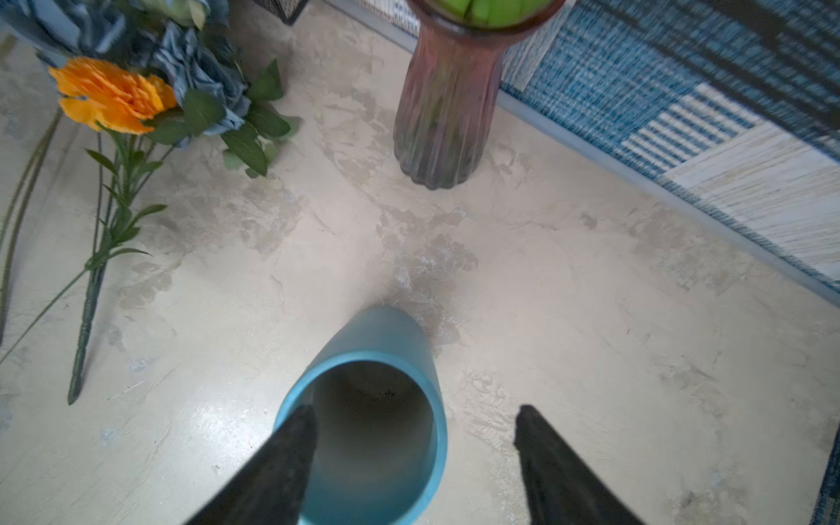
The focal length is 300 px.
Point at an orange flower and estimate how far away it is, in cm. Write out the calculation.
Location: (112, 97)
Edges: (101, 124), (118, 67)
Size in pixels = √((118 − 101)² + (124 − 67)²) = 59 px
True size ≈ 4.6 cm
Distance = focal length × true size ÷ size in pixels = 300 × 4.6 ÷ 59 = 23.4 cm
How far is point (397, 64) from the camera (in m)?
0.380
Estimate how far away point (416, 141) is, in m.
0.289
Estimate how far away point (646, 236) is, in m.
0.370
